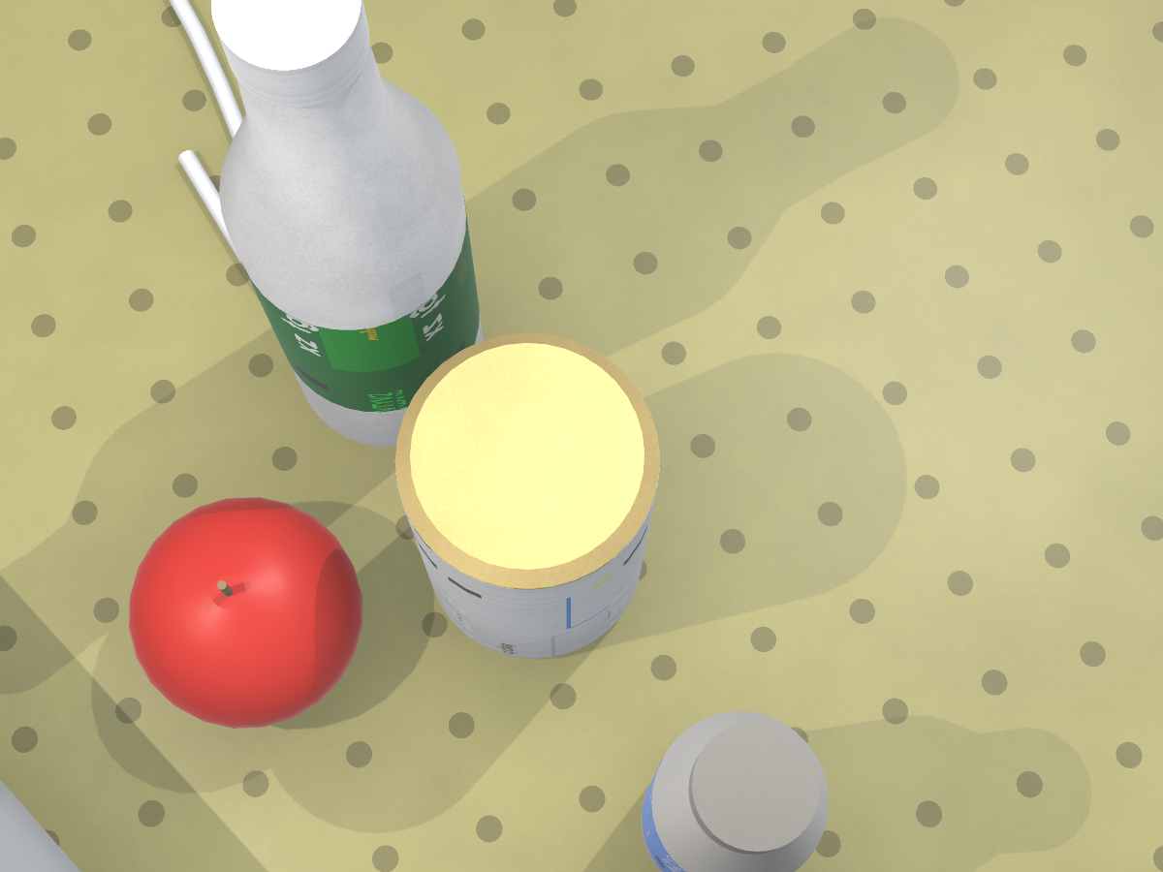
Operator: The spot at (1, 573) and the bottle seen at (344, 212): which is further from the camera?
Robot: spot at (1, 573)
Operator: Give me the range from the camera to the can seen at (529, 491). (in m) No need to be exact.
Robot: 0.46
Operator: The spot at (34, 826) is how far from the camera? (in m) No need to be exact.
Robot: 0.55
Operator: Camera distance of the spot at (478, 209)? (in m) No need to be exact.
Robot: 0.61
Operator: Can you tell how far the spot at (455, 318) is from the camera? (in m) No need to be exact.
Robot: 0.51
